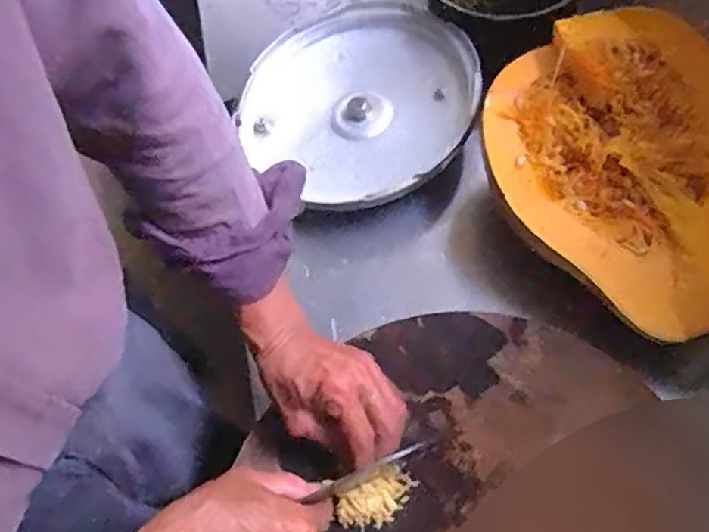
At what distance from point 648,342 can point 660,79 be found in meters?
0.232

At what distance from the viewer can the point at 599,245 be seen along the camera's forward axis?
0.510 meters

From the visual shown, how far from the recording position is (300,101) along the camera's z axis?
2.397 feet

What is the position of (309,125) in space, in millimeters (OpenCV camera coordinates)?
(-51, -170, 713)

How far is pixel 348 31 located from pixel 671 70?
1.269ft

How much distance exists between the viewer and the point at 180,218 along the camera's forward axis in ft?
1.400

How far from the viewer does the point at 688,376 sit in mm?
476

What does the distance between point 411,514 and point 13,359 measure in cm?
33.6

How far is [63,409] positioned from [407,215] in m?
0.407

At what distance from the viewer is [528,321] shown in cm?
54.8

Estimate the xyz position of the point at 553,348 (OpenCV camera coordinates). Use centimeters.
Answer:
(18.0, 7.4, 52.9)

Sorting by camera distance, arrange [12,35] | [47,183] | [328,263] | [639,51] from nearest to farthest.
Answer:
[12,35] < [47,183] < [639,51] < [328,263]

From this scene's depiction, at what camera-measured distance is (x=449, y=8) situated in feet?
2.227

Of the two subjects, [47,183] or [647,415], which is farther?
[647,415]

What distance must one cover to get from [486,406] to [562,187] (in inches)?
8.35

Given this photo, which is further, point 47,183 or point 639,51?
point 639,51

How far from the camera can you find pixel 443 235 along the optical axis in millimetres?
617

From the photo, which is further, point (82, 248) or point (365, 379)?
point (365, 379)

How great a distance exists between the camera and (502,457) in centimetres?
49.9

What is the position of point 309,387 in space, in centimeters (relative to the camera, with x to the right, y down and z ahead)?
(-3.3, 9.3, 46.8)

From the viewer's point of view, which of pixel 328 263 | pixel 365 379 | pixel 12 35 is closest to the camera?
pixel 12 35

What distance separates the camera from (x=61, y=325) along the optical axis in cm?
31.6

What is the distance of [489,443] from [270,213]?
0.265 meters
